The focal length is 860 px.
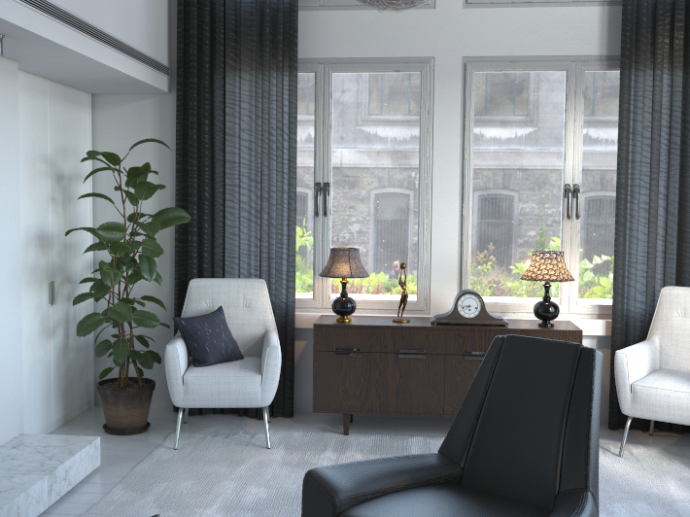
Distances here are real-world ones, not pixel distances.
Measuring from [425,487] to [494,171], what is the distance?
2.61 metres

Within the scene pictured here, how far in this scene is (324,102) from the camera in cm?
499

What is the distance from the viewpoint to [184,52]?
4.94 meters

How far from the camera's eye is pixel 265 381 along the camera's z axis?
4.35 meters

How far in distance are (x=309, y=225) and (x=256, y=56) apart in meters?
1.01

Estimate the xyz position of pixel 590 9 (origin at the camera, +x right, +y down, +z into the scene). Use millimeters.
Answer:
(1363, -1386, 4839)

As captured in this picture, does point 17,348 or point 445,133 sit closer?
point 17,348

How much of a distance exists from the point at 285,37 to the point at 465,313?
73.2 inches

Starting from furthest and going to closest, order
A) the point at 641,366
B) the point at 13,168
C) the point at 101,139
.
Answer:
the point at 101,139, the point at 641,366, the point at 13,168

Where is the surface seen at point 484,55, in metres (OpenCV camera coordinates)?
(0.79, -1.15, 4.90)

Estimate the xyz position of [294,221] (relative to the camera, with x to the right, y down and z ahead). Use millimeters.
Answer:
(-287, -214, 4921)

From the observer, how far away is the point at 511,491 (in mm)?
2709

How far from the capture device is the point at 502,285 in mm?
4997

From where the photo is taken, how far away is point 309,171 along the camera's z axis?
5.05 metres

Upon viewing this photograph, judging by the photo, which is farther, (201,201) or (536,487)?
(201,201)

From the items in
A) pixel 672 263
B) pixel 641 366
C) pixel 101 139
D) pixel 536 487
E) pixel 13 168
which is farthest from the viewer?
pixel 101 139

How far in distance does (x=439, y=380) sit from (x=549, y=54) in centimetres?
193

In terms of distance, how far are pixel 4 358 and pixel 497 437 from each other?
229 centimetres

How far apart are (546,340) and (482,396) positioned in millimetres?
281

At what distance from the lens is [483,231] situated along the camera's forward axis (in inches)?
196

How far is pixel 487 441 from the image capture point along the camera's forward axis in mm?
2796

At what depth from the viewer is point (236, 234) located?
196 inches
